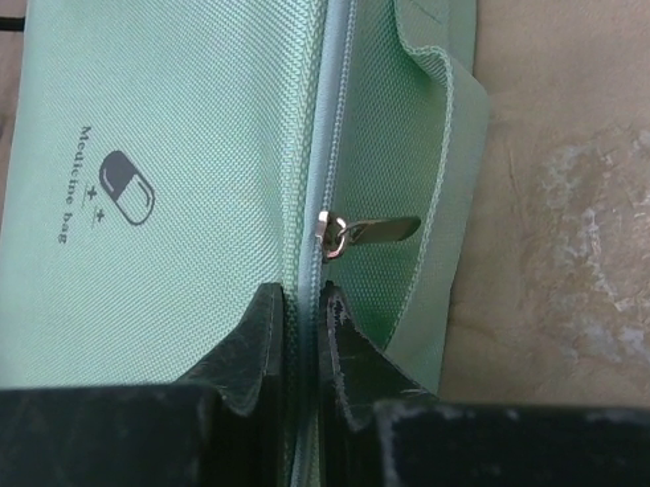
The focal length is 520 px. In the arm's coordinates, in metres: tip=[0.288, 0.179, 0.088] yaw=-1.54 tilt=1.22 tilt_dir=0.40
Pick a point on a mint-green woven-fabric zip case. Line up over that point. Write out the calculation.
Mint-green woven-fabric zip case: pixel (241, 74)
Spot straight below the gripper: (438, 307)
Gap right in the picture ≈ -0.009 m
Gap up in the picture ≈ 0.066 m
Picture right, in the arm's axes = (cos(yaw), sin(yaw)) = (cos(-1.54), sin(-1.54)) = (0.031, -1.000)
Picture up, in the arm's axes = (-sin(yaw), cos(yaw)) = (1.000, 0.031)
Move = gap right * picture right + gap up * picture up = -0.009 * (0.031, -1.000) + 0.066 * (1.000, 0.031) = (0.066, 0.011) m
New position = tip + move = (0.288, 0.179) + (0.066, 0.011) = (0.354, 0.190) m
Distance to move = sqrt(0.066^2 + 0.011^2) = 0.067 m
Lined up before the move (within 0.02 m)? 0.067 >= 0.02, so no
